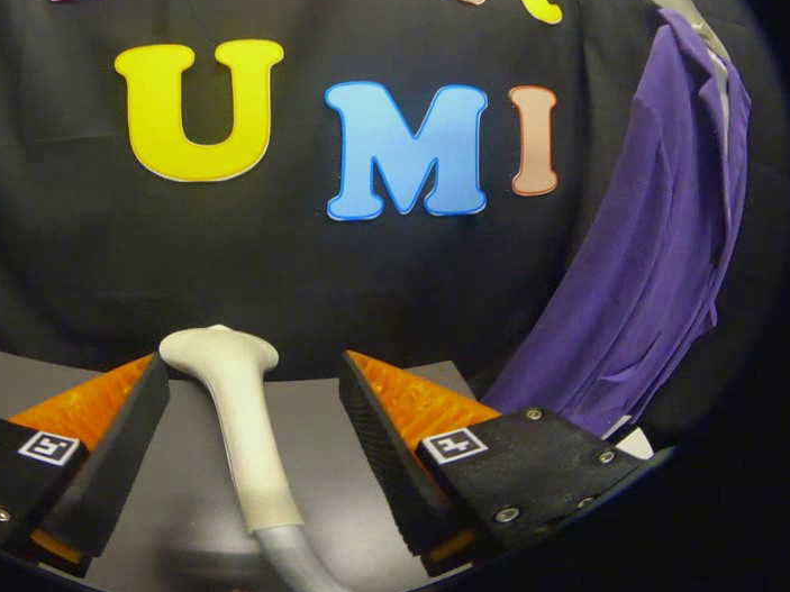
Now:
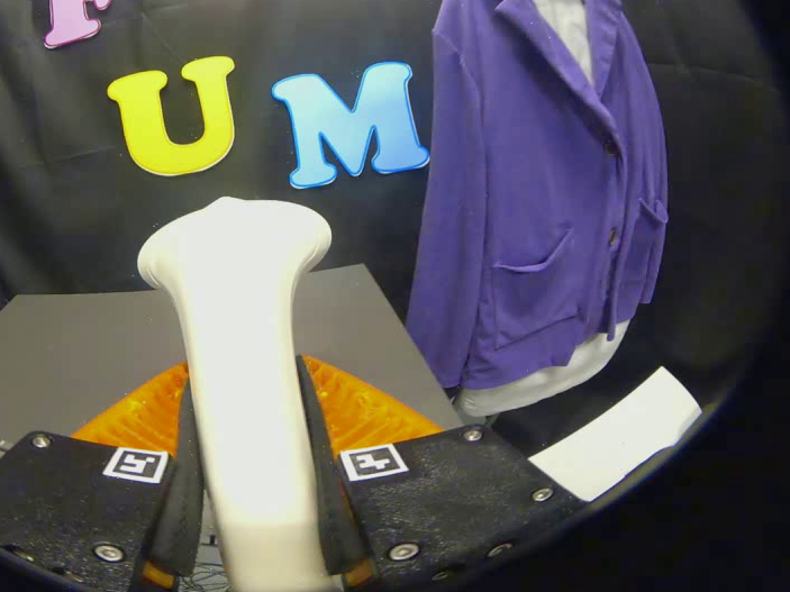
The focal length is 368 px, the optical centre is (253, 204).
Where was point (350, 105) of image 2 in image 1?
[413, 128]
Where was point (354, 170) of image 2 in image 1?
[403, 207]
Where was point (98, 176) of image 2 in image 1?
[87, 169]
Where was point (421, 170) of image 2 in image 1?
[474, 220]
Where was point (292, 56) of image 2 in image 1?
[353, 57]
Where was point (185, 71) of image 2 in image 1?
[220, 52]
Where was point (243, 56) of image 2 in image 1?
[294, 46]
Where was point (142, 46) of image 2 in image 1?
[168, 12]
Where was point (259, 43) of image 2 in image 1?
[315, 34]
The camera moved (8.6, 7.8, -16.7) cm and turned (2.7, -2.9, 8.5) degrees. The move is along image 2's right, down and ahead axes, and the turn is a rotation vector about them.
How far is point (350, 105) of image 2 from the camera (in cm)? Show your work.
In image 1: (413, 128)
Lens distortion: too large to triangulate
Estimated depth ≈ 84.2 cm
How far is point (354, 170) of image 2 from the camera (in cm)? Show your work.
In image 1: (403, 207)
Lens distortion: too large to triangulate
Estimated depth ≈ 85.2 cm
